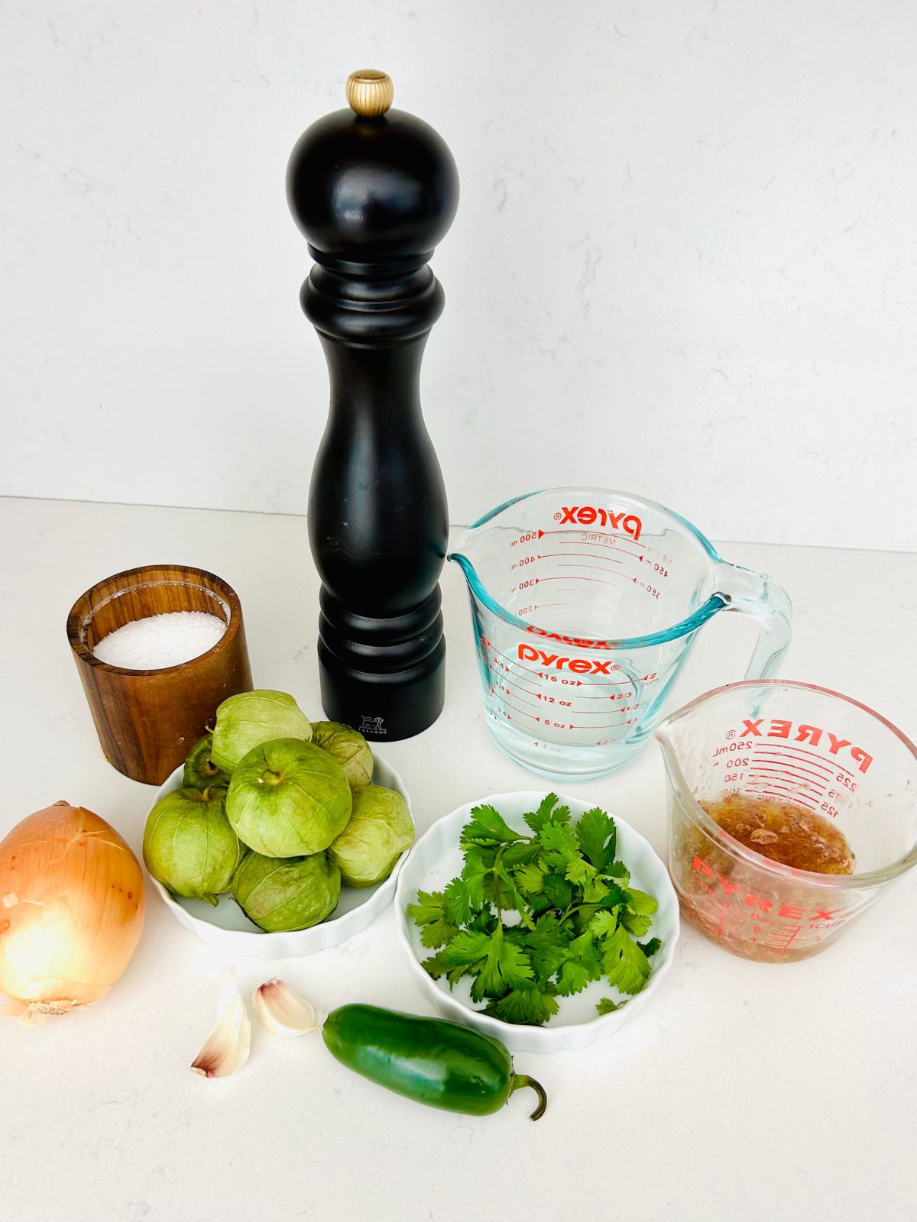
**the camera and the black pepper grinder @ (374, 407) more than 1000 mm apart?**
No.

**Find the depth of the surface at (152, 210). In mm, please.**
780 mm.

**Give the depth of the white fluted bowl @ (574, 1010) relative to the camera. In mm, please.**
627 mm.

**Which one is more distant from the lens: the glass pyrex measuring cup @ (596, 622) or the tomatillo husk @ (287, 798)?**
The glass pyrex measuring cup.

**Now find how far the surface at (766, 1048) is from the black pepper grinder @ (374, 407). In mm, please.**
311 mm.

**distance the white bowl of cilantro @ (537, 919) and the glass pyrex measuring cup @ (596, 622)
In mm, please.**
199 mm.

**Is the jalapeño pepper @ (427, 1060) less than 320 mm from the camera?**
No.

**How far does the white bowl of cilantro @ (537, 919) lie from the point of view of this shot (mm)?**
644 mm.

